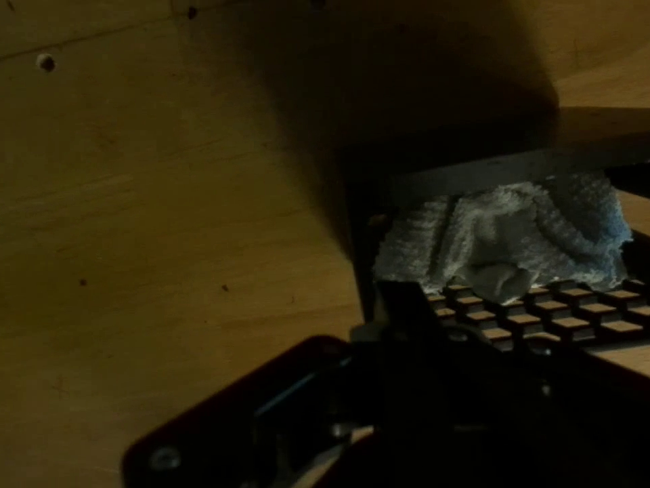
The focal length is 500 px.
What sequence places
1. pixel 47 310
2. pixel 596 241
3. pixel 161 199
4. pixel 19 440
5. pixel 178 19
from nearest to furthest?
pixel 596 241, pixel 178 19, pixel 161 199, pixel 47 310, pixel 19 440

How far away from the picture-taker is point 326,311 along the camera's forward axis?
1.073ft

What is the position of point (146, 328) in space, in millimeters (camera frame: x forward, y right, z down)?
(330, -120, 57)

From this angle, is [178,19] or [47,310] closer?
[178,19]

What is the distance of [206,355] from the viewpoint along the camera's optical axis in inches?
13.23

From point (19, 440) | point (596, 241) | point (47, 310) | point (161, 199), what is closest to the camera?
point (596, 241)

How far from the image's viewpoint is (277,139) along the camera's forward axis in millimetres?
293

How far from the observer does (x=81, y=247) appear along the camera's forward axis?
0.31 metres

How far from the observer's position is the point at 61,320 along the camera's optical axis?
327 mm

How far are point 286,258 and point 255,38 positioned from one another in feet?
0.43

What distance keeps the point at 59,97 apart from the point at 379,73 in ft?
0.61

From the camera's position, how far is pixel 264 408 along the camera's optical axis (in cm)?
9.8

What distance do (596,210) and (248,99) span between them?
18.9cm

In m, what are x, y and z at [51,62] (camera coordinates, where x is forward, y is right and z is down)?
(0.279, -0.156, -0.104)

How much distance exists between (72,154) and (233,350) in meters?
0.16

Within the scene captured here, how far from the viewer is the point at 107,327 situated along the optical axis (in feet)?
1.08

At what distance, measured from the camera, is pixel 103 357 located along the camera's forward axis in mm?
335

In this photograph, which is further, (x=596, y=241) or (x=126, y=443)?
(x=126, y=443)

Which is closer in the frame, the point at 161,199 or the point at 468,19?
the point at 468,19

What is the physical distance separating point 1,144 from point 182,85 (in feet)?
0.38

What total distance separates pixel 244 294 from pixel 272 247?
3.8cm

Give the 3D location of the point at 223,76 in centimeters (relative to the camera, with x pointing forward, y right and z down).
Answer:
(28.2, -5.8, -9.6)

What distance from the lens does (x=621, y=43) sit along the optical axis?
0.918 ft
